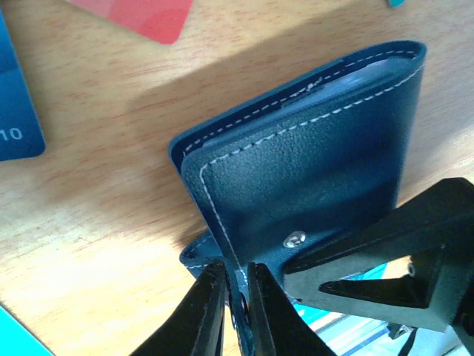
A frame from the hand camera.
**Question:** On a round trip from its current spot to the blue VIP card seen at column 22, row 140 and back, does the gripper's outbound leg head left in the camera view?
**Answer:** yes

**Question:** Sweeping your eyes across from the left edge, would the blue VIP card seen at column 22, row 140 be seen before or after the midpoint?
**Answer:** before

